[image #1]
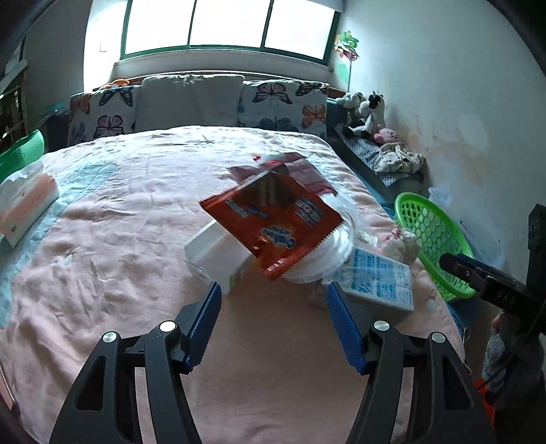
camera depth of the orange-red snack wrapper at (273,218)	19.0 cm
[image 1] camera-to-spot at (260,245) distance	18.0 cm
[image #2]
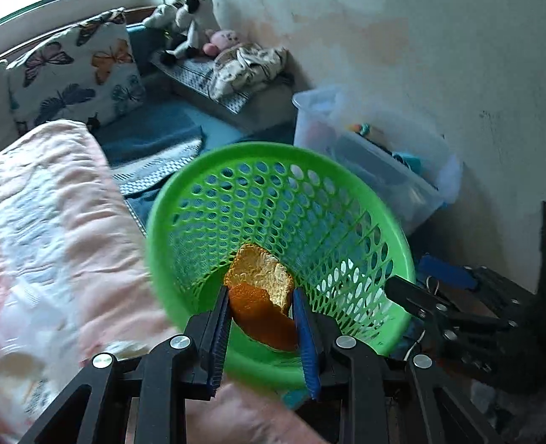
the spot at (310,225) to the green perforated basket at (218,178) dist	15.5 cm
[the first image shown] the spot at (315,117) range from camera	112.6 cm
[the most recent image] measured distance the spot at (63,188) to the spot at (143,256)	15.2 cm
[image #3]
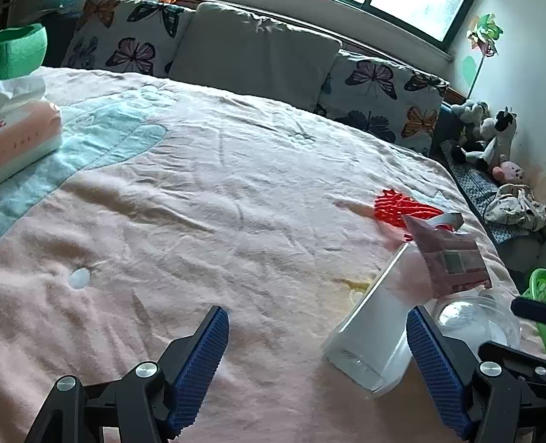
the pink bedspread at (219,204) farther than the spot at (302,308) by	6.4 cm
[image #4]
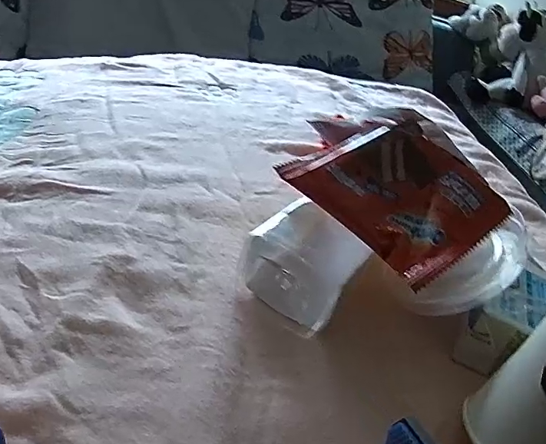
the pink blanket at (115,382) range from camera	19.6 cm
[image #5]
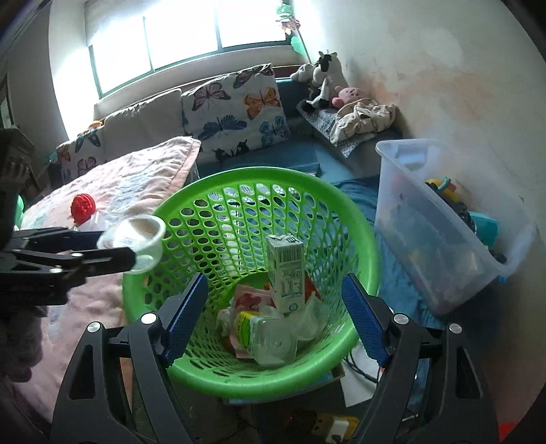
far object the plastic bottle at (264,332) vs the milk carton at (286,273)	the milk carton
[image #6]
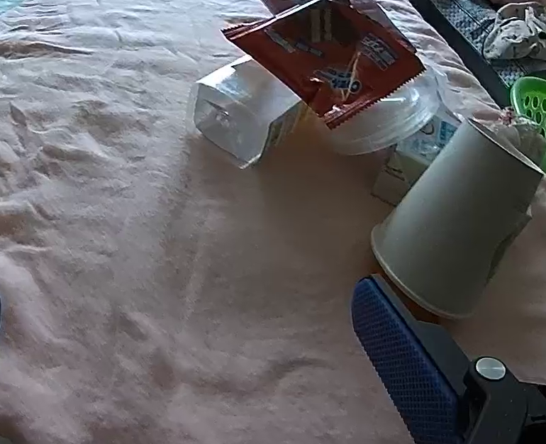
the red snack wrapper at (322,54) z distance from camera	27.0 cm
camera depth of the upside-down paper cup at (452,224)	19.9 cm
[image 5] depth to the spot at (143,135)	96.5 cm
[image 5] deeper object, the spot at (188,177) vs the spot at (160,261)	the spot at (188,177)
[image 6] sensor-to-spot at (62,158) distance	24.1 cm
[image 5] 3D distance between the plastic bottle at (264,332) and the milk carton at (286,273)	9.4 cm
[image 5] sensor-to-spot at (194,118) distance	100.2 cm
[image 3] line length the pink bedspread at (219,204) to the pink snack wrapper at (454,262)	22.2 cm
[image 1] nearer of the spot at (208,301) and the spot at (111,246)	the spot at (208,301)
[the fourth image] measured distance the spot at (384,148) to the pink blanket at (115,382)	19.2 cm
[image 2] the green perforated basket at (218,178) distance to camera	29.6 cm
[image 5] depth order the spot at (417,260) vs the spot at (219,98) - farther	the spot at (219,98)
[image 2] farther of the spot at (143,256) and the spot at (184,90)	the spot at (184,90)
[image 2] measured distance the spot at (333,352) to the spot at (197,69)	109.1 cm
